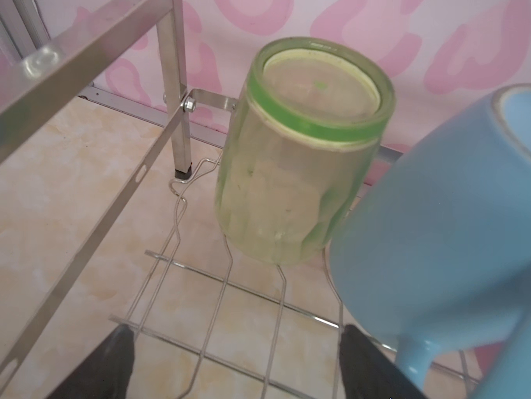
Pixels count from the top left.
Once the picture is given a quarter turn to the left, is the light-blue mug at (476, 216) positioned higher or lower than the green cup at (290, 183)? Higher
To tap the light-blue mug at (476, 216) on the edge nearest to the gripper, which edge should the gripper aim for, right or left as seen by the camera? Left
